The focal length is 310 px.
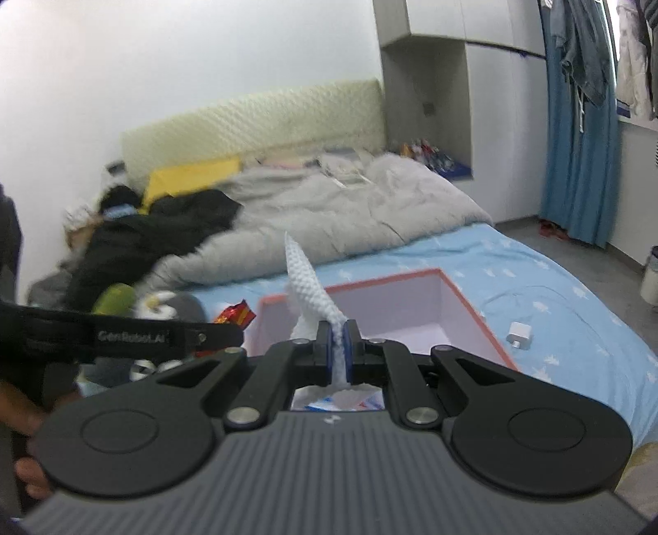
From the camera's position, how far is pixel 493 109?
154.5cm

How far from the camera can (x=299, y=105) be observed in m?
1.764

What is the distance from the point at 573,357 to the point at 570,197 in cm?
185.7

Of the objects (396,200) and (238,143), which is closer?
(396,200)

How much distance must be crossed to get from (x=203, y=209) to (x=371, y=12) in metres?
1.787

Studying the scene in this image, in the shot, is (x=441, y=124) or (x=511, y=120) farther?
(x=441, y=124)

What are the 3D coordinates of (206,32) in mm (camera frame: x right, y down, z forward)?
(-858, -1485, 1506)

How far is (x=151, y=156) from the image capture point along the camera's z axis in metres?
1.712

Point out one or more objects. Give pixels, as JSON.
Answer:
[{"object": "white tissue", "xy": [309, 288]}]

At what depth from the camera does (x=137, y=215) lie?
75.5cm

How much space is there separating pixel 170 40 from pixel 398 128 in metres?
1.735

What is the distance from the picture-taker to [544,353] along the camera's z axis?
0.405 meters

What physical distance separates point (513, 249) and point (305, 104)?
5.108ft

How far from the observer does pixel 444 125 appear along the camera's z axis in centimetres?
185.4

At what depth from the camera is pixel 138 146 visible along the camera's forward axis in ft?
5.492

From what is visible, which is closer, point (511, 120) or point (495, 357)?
point (495, 357)

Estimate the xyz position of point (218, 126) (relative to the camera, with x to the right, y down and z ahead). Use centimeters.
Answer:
(-74.4, -82.0, 173.8)

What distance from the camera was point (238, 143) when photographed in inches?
70.90
